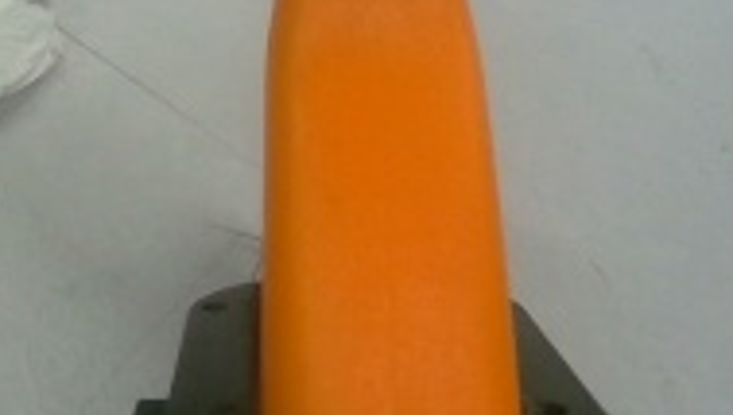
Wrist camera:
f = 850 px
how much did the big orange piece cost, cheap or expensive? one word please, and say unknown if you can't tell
unknown
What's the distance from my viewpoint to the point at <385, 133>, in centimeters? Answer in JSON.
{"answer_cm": 8.5}
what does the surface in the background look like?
plain, pale grey surface
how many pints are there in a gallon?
8 pints
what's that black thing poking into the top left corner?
the thing in the top left corner is white, not black, and i can't tell exactly what it is.
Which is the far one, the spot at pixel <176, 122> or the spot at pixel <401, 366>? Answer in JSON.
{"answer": "spot at pixel <176, 122>"}
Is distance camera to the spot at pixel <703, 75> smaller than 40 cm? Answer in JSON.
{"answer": true}
